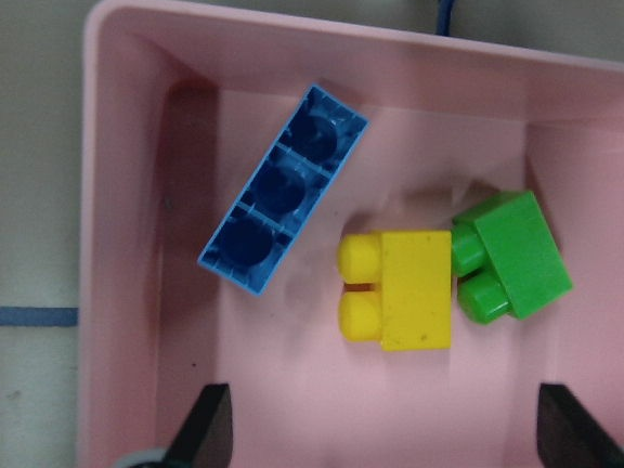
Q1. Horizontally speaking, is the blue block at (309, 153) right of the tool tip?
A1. No

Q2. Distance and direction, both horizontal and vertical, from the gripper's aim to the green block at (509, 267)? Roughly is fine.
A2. 8 cm right and 1 cm up

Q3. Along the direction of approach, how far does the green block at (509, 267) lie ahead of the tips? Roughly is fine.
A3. 14 cm

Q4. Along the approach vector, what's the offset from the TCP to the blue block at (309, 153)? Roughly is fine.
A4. 11 cm

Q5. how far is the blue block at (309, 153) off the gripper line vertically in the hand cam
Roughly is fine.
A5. 8 cm up

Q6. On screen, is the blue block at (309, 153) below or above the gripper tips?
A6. Above

